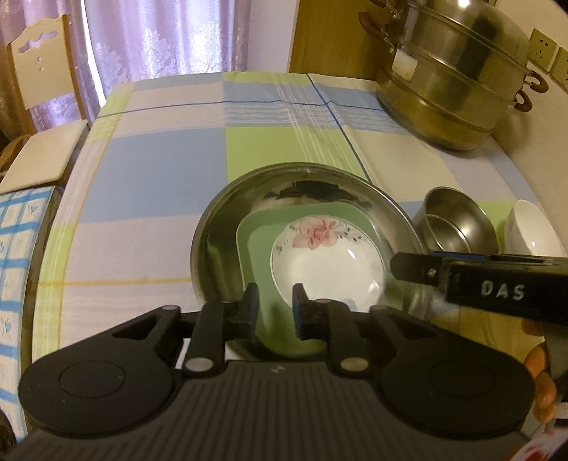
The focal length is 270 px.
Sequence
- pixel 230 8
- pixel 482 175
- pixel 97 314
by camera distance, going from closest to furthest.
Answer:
pixel 97 314 < pixel 482 175 < pixel 230 8

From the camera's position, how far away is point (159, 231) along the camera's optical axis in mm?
247

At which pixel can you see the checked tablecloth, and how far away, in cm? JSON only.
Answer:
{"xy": [149, 160], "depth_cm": 30.1}

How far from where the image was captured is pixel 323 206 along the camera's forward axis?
27.1 centimetres

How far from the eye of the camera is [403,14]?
284 mm

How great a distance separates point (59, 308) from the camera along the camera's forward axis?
182mm

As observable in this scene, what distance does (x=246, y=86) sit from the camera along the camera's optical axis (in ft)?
1.422

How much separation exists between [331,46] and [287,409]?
0.584 metres

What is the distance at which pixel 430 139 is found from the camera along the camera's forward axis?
15.29 inches

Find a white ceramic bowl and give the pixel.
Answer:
(532, 231)

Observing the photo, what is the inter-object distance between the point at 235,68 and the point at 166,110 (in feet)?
3.436

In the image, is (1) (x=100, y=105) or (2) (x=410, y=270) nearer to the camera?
(2) (x=410, y=270)

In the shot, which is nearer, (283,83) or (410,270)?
(410,270)

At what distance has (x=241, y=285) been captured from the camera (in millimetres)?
216

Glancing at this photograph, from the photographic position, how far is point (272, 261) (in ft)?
0.722

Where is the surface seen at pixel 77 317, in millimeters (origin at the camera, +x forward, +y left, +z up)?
(183, 185, -86)

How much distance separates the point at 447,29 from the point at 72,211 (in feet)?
1.798

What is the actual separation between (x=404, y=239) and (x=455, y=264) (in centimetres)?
13.0

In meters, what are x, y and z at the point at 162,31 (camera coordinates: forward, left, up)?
(0.952, 0.564, 0.950)
